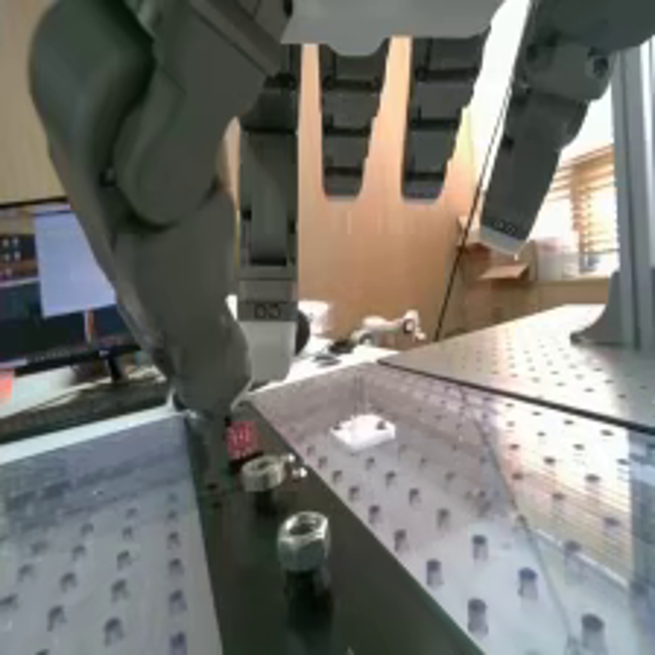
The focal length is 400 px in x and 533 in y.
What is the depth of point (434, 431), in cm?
29.7
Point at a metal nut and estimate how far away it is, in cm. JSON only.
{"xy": [302, 539], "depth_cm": 14.9}
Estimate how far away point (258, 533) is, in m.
0.195
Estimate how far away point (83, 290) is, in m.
0.993
